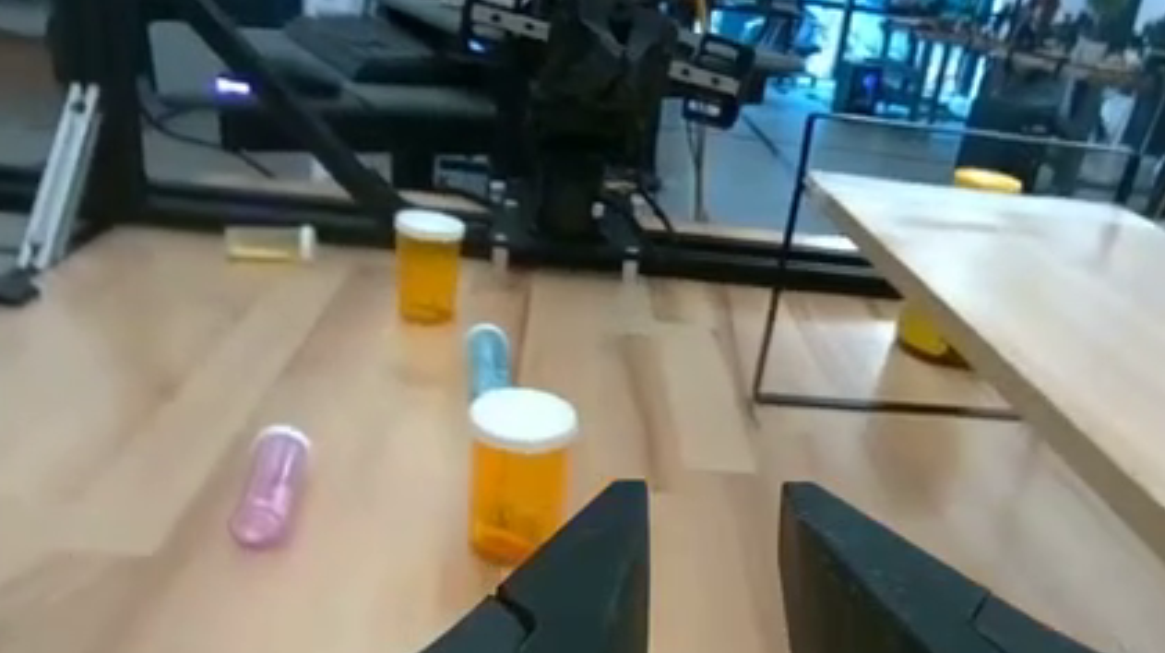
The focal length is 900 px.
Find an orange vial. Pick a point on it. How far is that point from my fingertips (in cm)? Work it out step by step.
Where the fingertips would meet: pixel (726, 511), depth ≈ 10.9 cm
Orange vial: pixel (524, 421), depth ≈ 37.2 cm
Ahead = object depth - fingertip depth = 37.2 - 10.9 = 26.3 cm
Right of the fingertips ≈ -5.8 cm
Down from the fingertips ≈ 0.8 cm
Straight-line distance = sqrt(ahead^2 + right^2 + down^2) = sqrt(26.3^2 + (-5.8)^2 + 0.8^2) = 26.9 cm
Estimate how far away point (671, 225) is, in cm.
79.7
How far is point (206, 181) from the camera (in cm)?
77.6
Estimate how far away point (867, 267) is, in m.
0.807
